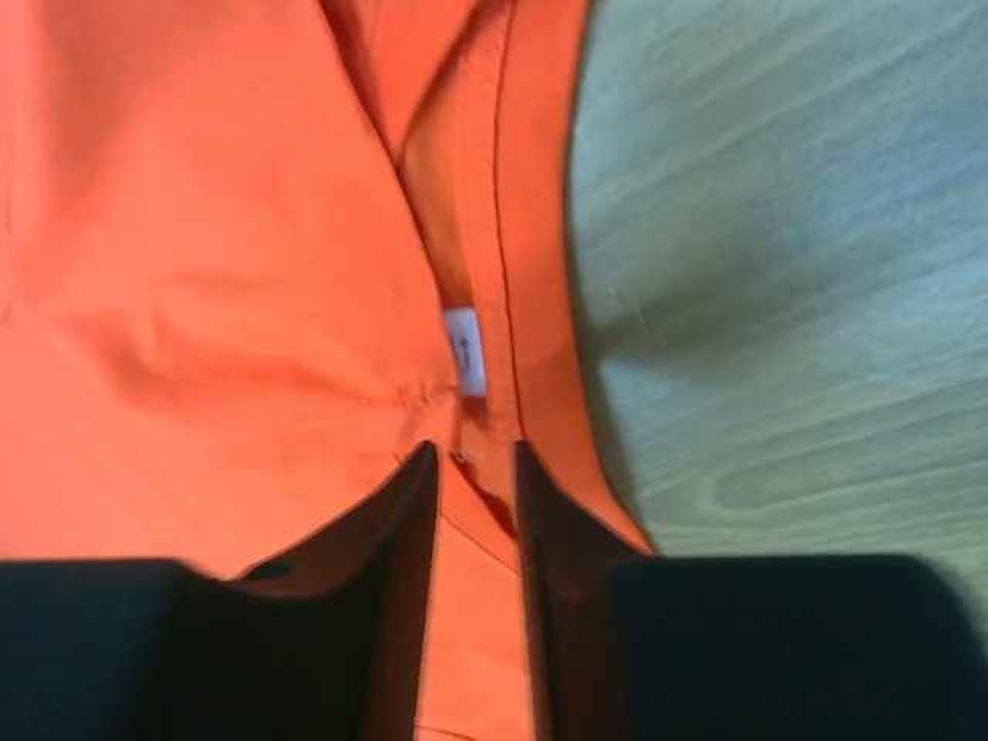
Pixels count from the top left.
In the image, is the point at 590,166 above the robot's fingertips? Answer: yes
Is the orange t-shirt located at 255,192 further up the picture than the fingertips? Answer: yes
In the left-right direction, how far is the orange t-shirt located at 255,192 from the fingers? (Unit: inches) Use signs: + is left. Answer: 2.5
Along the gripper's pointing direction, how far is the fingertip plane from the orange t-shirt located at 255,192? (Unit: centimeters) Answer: 7.4
